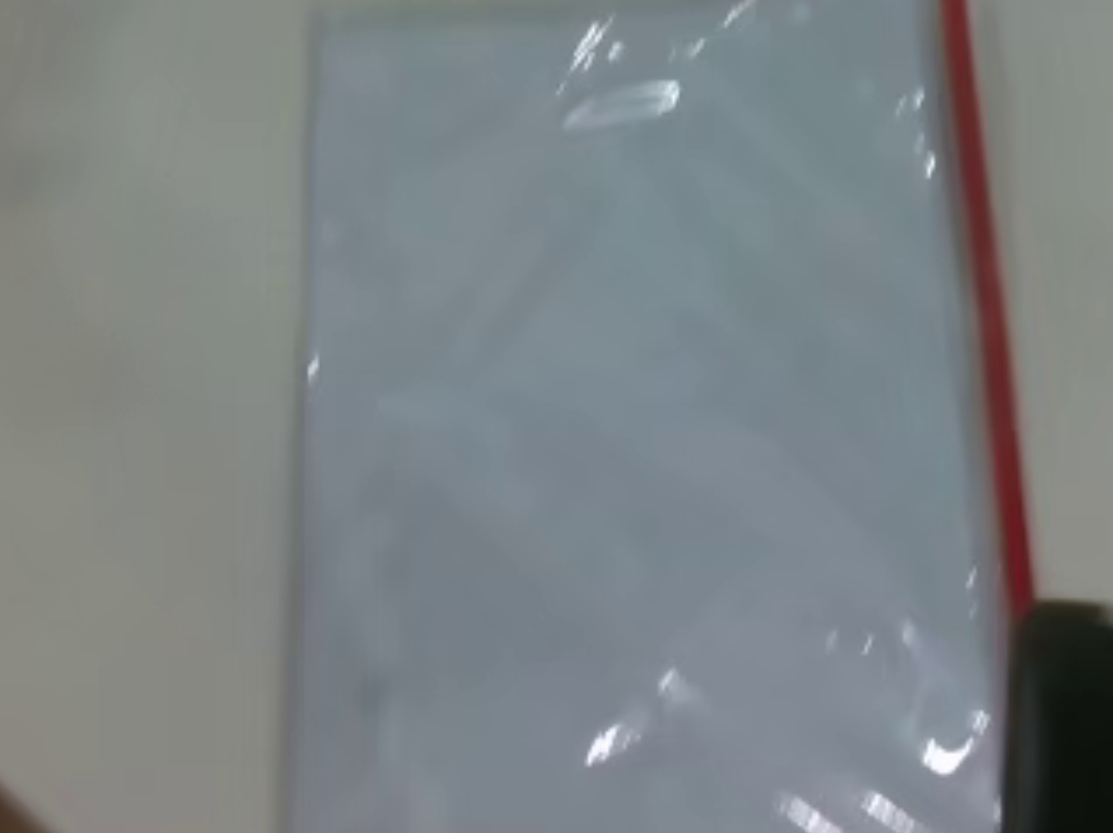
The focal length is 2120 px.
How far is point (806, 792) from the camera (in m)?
0.64
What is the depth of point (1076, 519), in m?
0.67
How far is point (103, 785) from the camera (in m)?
0.66
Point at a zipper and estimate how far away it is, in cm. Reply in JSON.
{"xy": [981, 292], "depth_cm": 70.3}
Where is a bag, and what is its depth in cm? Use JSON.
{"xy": [642, 467], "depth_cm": 68.6}
